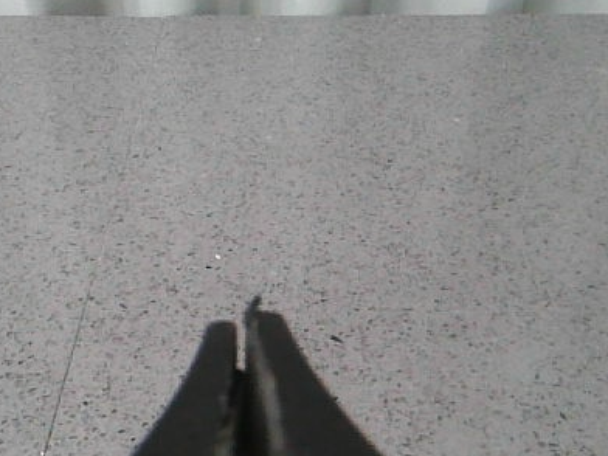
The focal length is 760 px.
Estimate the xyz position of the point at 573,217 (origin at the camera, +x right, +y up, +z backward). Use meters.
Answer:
(0.150, 0.007, -0.448)

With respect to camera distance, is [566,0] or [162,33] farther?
[566,0]

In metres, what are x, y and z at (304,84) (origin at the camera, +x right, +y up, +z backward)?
(0.001, 0.105, -0.555)

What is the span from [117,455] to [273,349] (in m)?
0.24

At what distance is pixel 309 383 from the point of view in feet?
0.31

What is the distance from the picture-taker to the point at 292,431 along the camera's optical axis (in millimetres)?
83

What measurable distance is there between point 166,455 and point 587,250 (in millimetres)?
386

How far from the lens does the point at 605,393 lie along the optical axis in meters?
0.36

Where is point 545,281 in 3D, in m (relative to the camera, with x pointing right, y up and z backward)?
(0.121, -0.026, -0.407)

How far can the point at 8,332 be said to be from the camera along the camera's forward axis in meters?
0.36

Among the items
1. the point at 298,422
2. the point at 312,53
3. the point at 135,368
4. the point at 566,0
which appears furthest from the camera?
the point at 566,0

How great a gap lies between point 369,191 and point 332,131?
0.07m

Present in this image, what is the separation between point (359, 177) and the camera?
468mm

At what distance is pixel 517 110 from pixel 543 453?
272 mm

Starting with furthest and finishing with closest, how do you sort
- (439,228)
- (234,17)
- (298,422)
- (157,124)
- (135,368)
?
(234,17)
(157,124)
(439,228)
(135,368)
(298,422)

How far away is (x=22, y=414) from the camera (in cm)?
32.7

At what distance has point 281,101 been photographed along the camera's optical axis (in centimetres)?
53.4

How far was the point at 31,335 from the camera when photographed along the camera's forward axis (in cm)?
36.1

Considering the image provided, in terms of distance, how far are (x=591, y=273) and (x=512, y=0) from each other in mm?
346

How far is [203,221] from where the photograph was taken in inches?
16.96

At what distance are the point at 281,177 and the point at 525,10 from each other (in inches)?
14.11

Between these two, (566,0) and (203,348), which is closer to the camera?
(203,348)

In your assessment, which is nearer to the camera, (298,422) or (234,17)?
(298,422)
